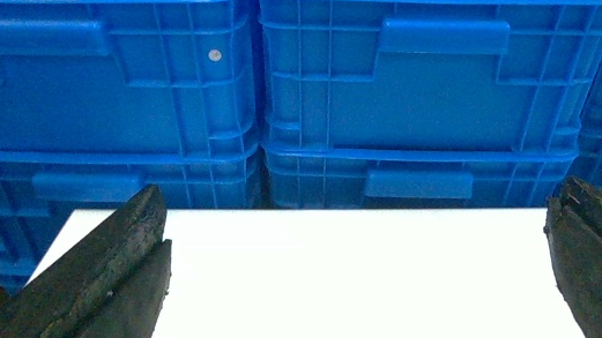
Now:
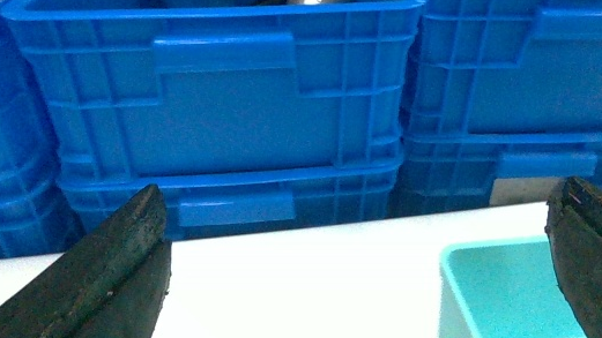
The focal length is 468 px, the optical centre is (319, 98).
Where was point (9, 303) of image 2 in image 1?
on the gripper
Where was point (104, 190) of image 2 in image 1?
[304, 157]
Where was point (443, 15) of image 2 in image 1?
out of view
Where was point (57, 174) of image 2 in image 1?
[262, 139]
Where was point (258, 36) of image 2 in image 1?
[478, 23]
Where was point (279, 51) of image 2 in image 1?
[495, 38]
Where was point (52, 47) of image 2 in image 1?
[292, 23]
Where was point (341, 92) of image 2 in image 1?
[537, 81]
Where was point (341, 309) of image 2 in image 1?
[533, 284]
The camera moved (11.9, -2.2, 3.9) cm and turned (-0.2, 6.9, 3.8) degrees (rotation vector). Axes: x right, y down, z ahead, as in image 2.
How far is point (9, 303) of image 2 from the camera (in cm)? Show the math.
Same point in image 1: it moves with the camera, so can't triangulate
Depth ≈ 7.1 cm
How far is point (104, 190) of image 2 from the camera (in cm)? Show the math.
Same point in image 1: (304, 157)
Lens distortion: small
Without the rotation = (304, 157) rotated by (0.2, -6.9, -3.8) degrees = (251, 159)
Disparity in x = 251 - 104 = 147 px
Pixels from centre = 251 - 319 = -68 px
Depth = (focal length * move right - pixels from centre * move ahead) / disparity = (468 * 11.9 - (-68) * 3.9) / 147 = (5569.2 - (-265.2)) / 147 = 5834.4 / 147 = 39.7 cm
